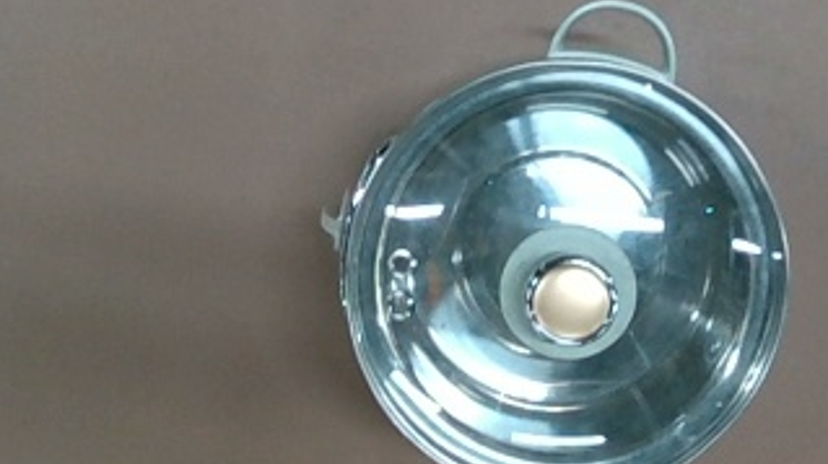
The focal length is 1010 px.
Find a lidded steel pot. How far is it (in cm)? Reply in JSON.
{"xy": [569, 286], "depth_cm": 49.4}
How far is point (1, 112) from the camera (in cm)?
65.3
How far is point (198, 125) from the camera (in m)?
0.660
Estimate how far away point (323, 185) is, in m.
0.666
